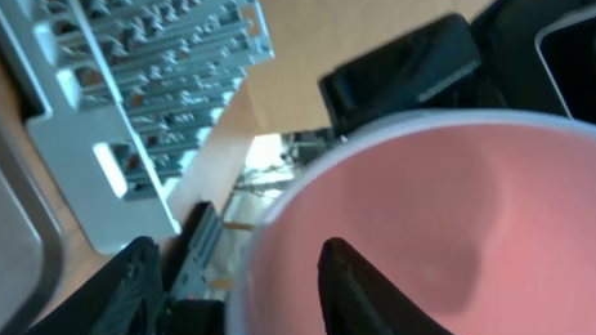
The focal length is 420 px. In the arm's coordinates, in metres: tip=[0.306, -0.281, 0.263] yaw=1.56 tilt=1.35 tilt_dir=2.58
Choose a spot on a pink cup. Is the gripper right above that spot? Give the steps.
Pink cup: at (484, 200)
Spot straight below the gripper: left of the image
Offset right in the image: about 0.043 m
Offset up in the image: about 0.020 m
Image right, in the arm's axes = (cos(yaw), sin(yaw)) = (cos(1.56), sin(1.56)) = (0.011, 1.000)
Image up, in the arm's axes = (-sin(yaw), cos(yaw)) = (-1.000, 0.011)
Move = offset right * image right + offset up * image up = 0.043 * (0.011, 1.000) + 0.020 * (-1.000, 0.011) = (-0.020, 0.043) m
Target = tip + move = (0.306, -0.281) + (-0.020, 0.043) = (0.286, -0.238) m
Length of the move = sqrt((-0.020)^2 + 0.043^2) = 0.047 m
Lined up (within 0.02 m)? 0.047 >= 0.02, so no
